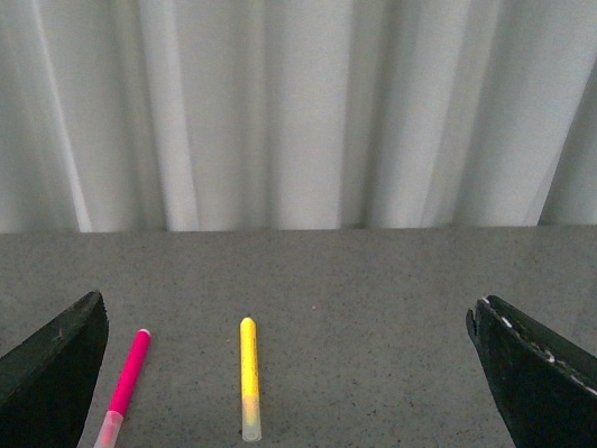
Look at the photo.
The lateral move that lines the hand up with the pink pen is 4.8 inches left.
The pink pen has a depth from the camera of 13.9 inches.
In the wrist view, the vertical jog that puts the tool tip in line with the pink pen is 10.6 inches down.
